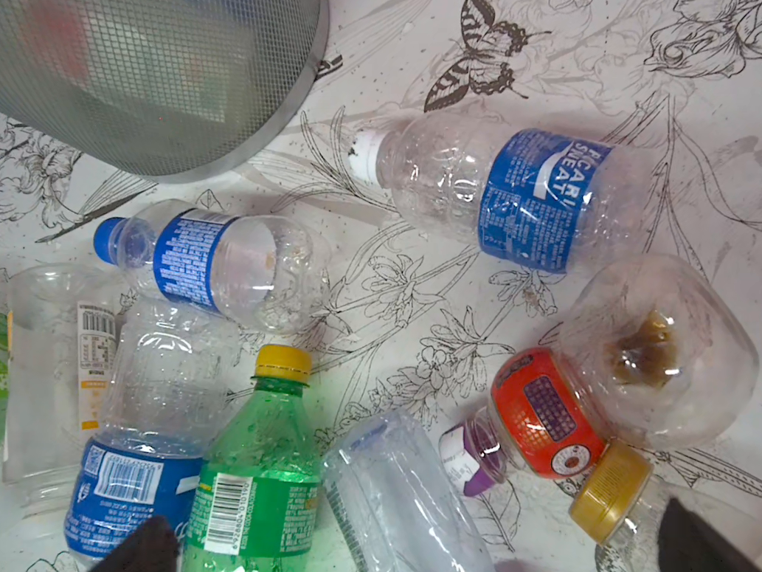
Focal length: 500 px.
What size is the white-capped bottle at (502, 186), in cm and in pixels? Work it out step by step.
Real span ≈ 16.1 cm
Endpoints: (350, 147), (642, 223)
Span in pixels = sqrt((642 - 350)^2 + (223 - 147)^2) = 302 px
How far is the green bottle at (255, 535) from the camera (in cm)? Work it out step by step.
Real span ≈ 5.7 cm
Endpoints: (189, 524), (309, 544)
Span in pixels = sqrt((309 - 189)^2 + (544 - 524)^2) = 122 px
Depth = focal length * real span / span in pixels = 500 * 5.7 / 122 = 23.4 cm
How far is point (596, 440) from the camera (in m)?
0.216
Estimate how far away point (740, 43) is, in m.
0.289
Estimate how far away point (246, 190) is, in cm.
35.3
